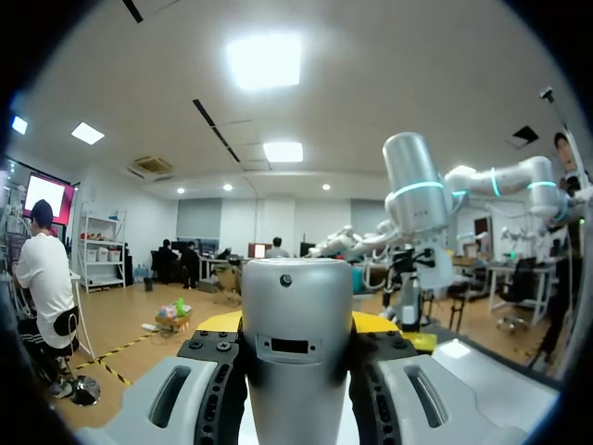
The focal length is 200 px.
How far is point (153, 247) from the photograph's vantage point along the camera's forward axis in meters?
4.19

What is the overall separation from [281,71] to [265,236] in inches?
155.11

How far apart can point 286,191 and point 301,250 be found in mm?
1525

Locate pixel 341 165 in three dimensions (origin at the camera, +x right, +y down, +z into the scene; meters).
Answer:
(0.754, -1.207, 3.520)

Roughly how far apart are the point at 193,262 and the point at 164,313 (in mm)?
2872

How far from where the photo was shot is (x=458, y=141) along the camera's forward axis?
80.29 inches

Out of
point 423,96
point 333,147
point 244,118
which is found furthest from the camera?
point 333,147

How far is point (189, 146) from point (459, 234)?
6098mm

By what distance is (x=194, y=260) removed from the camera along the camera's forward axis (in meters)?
4.35

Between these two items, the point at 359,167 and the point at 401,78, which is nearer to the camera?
the point at 401,78

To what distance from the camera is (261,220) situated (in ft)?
16.27

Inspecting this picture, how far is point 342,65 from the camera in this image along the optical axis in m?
1.29

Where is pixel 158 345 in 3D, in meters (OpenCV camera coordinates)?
(-1.457, 1.186, 1.345)

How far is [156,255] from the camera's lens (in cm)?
415.5

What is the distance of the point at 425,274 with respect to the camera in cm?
26.5

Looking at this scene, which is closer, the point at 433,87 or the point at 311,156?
the point at 433,87

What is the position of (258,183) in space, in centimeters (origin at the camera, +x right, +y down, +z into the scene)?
(-97.0, -103.7, 424.2)

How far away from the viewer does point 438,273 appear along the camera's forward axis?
0.826 feet

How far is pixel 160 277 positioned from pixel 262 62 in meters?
5.27

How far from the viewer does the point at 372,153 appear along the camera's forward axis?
2.97 m

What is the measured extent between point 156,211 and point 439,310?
6788mm

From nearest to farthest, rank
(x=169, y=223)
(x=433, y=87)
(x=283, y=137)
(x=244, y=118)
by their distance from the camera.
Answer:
1. (x=433, y=87)
2. (x=244, y=118)
3. (x=283, y=137)
4. (x=169, y=223)

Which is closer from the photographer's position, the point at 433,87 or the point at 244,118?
the point at 433,87
